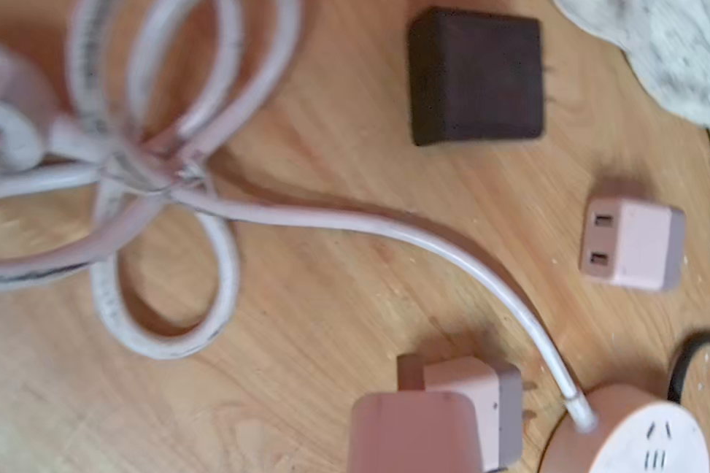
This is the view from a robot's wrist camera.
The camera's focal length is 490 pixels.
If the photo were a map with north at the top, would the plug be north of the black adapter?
no
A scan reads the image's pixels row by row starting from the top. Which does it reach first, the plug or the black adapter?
the black adapter
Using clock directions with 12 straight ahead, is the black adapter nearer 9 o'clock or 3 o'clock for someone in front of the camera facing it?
9 o'clock
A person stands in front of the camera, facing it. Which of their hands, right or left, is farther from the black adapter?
right
